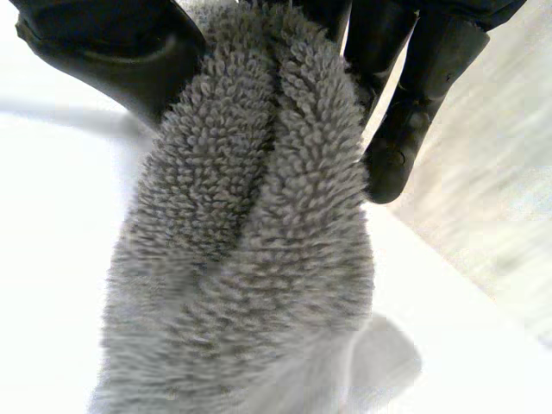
Where along the depth axis is the surface at 513,361, counting from the camera in cm? A rough figure will do.
47 centimeters
Give the depth of the surface at 380,278 relative to the camera. Measure in cm. A rough figure will do.
49 centimeters
Give the depth of the surface at 473,348 relative to the camera. Measure in cm. A rough figure will do.
45 centimeters
What's the range from the camera to the surface at 415,193 in cm? A rough figure will do.
59 centimeters
